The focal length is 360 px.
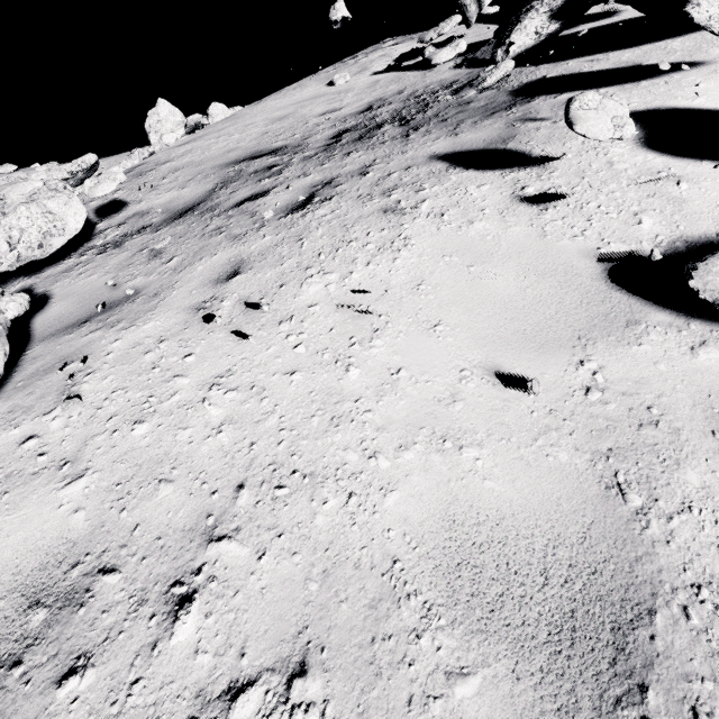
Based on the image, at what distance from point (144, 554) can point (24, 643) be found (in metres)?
0.45

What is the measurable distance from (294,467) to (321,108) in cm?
853

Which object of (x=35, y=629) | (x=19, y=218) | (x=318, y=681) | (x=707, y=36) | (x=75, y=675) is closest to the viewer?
(x=318, y=681)

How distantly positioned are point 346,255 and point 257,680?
2.55 metres

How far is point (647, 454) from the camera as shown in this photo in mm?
1567

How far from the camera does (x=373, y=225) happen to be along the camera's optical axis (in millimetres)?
3090

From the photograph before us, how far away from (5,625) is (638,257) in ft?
12.4

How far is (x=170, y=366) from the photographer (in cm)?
236

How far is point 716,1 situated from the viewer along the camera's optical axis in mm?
3480

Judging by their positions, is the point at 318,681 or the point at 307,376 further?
the point at 307,376

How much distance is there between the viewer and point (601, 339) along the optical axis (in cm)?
208

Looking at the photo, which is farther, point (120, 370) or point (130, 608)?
point (120, 370)

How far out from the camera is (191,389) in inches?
86.0

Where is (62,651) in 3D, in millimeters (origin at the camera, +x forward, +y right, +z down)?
(1304, -1078, 1057)

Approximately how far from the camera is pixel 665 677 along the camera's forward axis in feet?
3.53

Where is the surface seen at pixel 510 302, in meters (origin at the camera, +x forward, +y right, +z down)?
(2.34, 0.98, -0.37)

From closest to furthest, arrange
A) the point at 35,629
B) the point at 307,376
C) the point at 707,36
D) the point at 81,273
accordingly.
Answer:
the point at 35,629
the point at 307,376
the point at 81,273
the point at 707,36

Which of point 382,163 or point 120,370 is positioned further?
point 382,163

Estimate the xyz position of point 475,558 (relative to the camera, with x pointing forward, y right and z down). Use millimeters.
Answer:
(1358, 439, 753)

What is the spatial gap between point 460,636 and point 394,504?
49 cm

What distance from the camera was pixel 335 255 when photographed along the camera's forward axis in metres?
2.90

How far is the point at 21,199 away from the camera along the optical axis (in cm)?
391

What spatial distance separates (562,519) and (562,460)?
0.90 feet
